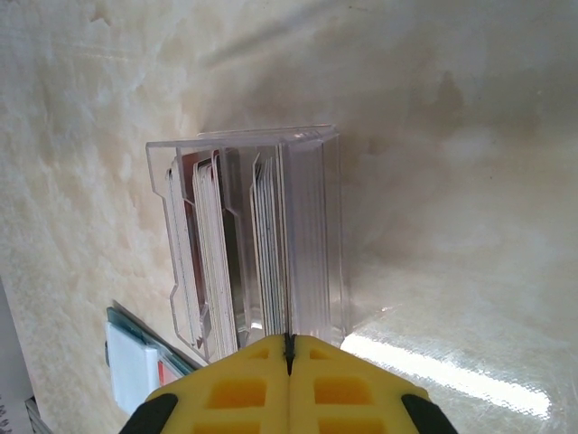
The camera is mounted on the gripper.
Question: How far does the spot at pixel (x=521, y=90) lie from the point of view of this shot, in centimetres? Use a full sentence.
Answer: The distance from the camera to the spot at pixel (x=521, y=90) is 11.2 cm.

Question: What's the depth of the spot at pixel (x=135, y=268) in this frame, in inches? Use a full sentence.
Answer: The z-distance from the camera to the spot at pixel (x=135, y=268) is 11.9 in.

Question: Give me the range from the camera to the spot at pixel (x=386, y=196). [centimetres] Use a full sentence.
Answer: The spot at pixel (x=386, y=196) is at a depth of 14.9 cm.

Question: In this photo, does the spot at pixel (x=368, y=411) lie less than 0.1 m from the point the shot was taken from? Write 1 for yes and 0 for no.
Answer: 1

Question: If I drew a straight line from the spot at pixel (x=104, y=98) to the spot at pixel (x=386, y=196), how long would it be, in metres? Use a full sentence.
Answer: The spot at pixel (x=104, y=98) and the spot at pixel (x=386, y=196) sit about 0.231 m from each other.

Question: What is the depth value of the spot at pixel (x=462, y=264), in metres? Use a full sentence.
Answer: The spot at pixel (x=462, y=264) appears at a camera distance of 0.136 m.

